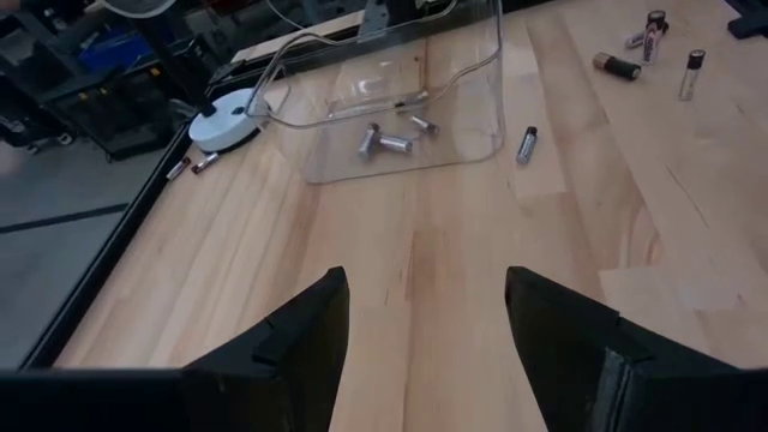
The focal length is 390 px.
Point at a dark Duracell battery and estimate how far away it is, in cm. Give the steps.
Position in the image: (619, 67)
Edges: (594, 58), (638, 74)
Span in pixels = sqrt((638 - 594)**2 + (74 - 58)**2) = 47 px
Actual span ~ 5.0 cm
Distance from the camera = focal length * actual span / span in pixels = 390 * 5.0 / 47 = 41.5 cm
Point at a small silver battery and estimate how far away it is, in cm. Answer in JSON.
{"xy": [529, 139], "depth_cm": 37.0}
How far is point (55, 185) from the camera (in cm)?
291.5
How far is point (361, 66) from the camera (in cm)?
59.5
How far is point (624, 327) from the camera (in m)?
0.069
